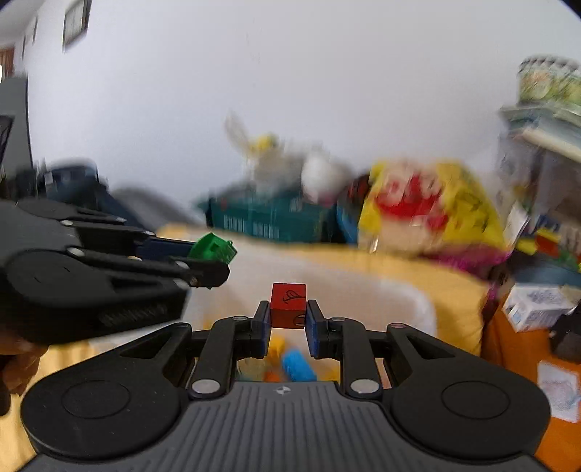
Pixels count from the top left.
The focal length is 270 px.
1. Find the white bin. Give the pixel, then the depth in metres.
(x=407, y=301), 0.225m
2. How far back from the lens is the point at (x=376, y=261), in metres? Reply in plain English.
That's 0.403m.
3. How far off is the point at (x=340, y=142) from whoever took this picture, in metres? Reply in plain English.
Approximately 0.577m.
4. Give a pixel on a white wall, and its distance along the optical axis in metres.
(x=291, y=91), 0.562m
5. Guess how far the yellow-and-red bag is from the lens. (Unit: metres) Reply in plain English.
0.350m, roughly.
